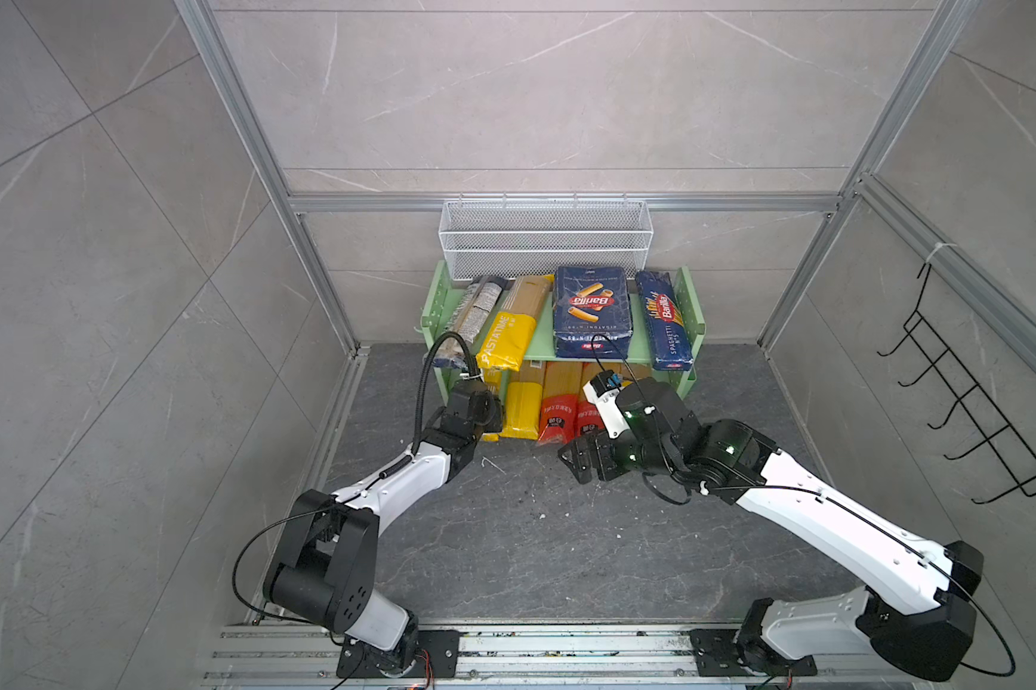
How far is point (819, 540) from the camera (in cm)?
44.7
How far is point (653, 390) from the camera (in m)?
0.505
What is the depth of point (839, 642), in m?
0.530
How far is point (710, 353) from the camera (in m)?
1.213
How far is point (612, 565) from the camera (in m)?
0.849
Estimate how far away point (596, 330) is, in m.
0.779
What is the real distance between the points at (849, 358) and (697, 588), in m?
0.608
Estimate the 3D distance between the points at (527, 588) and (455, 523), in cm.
19.6
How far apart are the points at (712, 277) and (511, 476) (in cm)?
70.2
